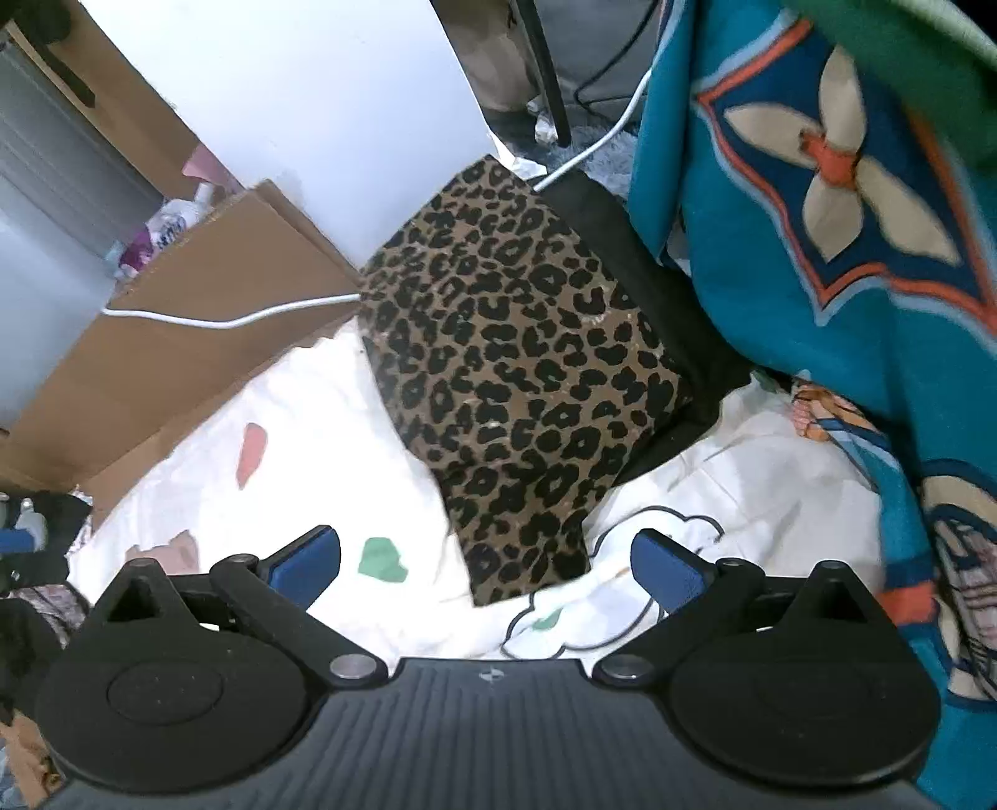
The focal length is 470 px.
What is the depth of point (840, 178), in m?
0.152
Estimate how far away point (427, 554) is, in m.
0.369
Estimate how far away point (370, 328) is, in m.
0.382
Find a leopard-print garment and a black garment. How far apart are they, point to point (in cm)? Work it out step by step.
Leopard-print garment: at (521, 372), depth ~ 33.7 cm
Black garment: at (704, 358), depth ~ 33.3 cm
Difference in the image plane ~ 14.3 cm
Depth difference = 33.7 - 33.3 = 0.4 cm
Distance = sqrt(difference in the image plane**2 + depth difference**2) = sqrt(14.3**2 + 0.4**2) = 14.3 cm
